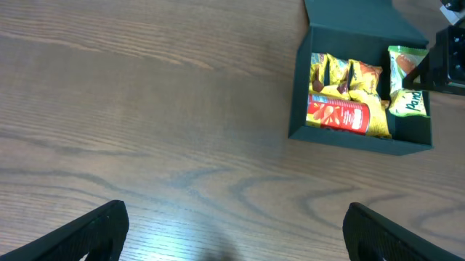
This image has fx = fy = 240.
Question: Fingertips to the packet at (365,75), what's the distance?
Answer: Roughly 42.0 centimeters.

